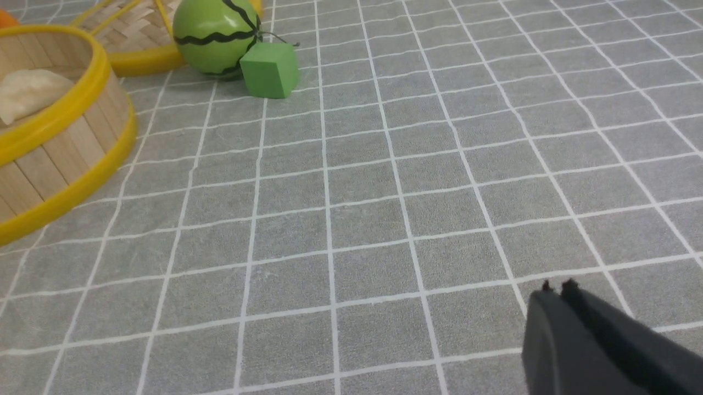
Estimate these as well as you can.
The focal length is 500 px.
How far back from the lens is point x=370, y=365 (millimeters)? About 239 mm
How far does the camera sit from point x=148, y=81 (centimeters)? About 47.2 cm
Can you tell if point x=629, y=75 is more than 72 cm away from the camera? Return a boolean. False
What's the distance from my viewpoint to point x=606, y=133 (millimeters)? About 344 mm
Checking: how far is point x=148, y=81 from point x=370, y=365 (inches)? About 14.4 in
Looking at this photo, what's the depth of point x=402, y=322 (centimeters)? About 25.4 cm
